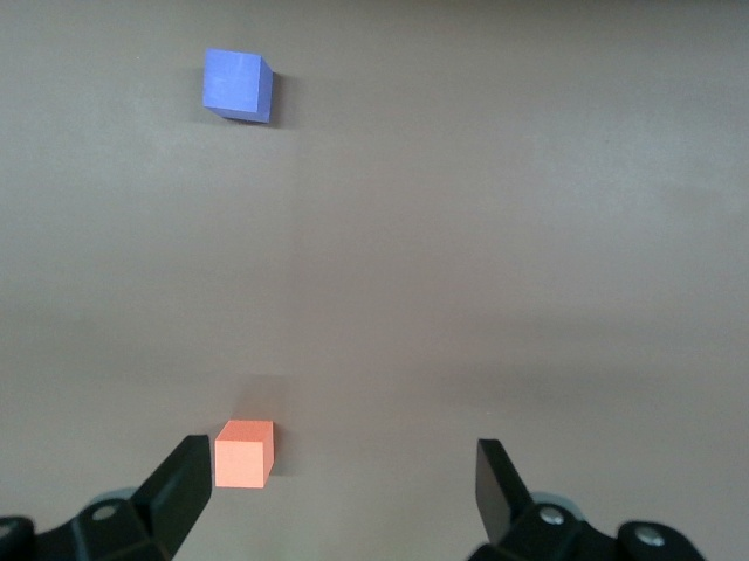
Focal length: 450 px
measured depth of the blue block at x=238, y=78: 19.0 inches
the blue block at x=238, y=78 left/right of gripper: left
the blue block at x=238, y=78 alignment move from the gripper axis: left: 5.3 inches, then up: 9.4 inches
